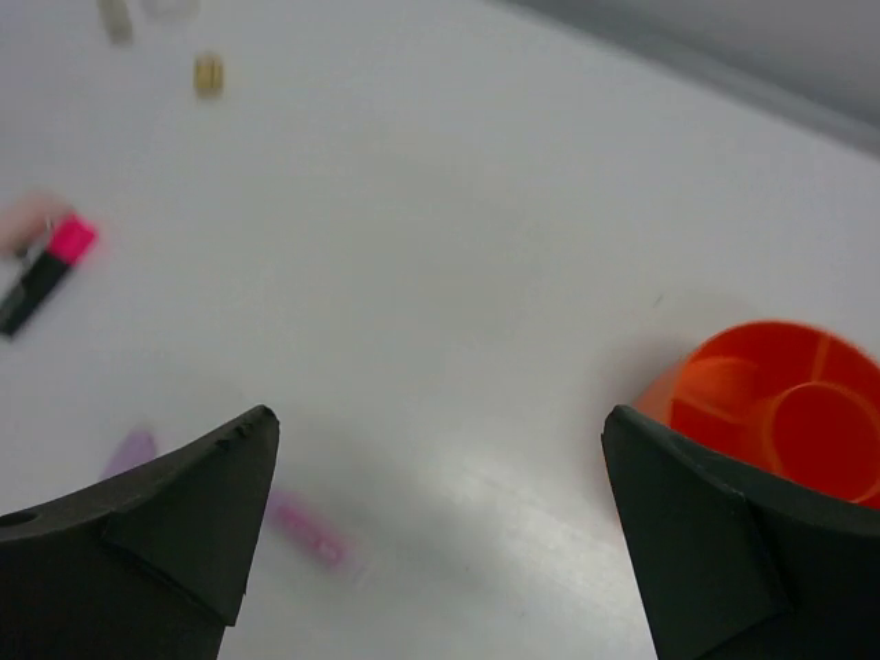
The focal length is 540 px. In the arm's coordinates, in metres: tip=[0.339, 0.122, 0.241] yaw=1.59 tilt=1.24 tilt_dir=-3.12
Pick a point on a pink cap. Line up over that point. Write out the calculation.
Pink cap: pixel (74, 237)
Going straight down, the gripper lands at: (449, 503)
Gap right in the image ≈ -0.289 m
Gap up in the image ≈ 0.200 m
Image right, in the arm's axes = (cos(yaw), sin(yaw)) = (cos(1.59), sin(1.59)) = (-0.019, 1.000)
Image up, in the arm's axes = (-sin(yaw), cos(yaw)) = (-1.000, -0.019)
Move = gap right × image right + gap up × image up = -0.289 × (-0.019, 1.000) + 0.200 × (-1.000, -0.019) = (-0.195, -0.293) m
New position = tip + move = (0.339, 0.122) + (-0.195, -0.293) = (0.144, -0.171) m
Length of the move = √((-0.195)² + (-0.293)²) = 0.352 m
Lined up to begin with (within 0.02 m)? 0.352 ≥ 0.02, so no
